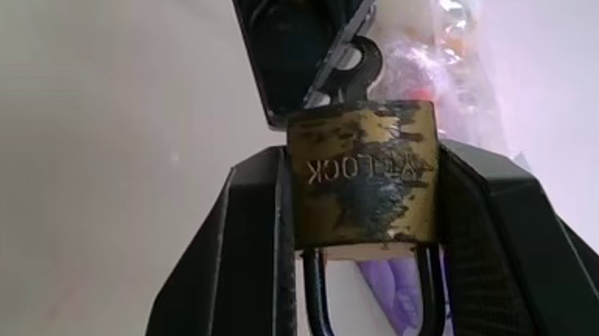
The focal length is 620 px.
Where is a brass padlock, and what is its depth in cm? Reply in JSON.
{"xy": [363, 157], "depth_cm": 9.0}
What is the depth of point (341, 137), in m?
0.09
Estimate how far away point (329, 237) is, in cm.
8.8
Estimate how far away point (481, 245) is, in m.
0.07
